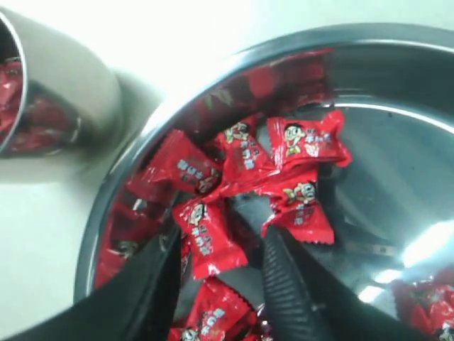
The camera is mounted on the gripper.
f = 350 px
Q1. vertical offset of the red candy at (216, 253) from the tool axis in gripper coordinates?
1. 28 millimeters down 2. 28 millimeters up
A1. 1

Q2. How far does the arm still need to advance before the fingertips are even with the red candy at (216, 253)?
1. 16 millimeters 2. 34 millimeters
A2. 2

